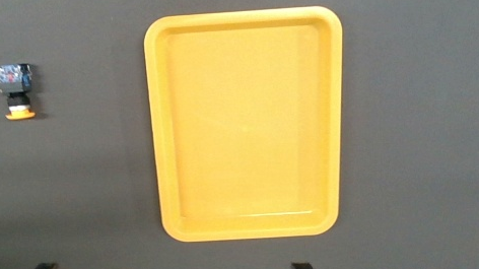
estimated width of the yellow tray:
26.1 cm.
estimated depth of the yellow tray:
56.6 cm.
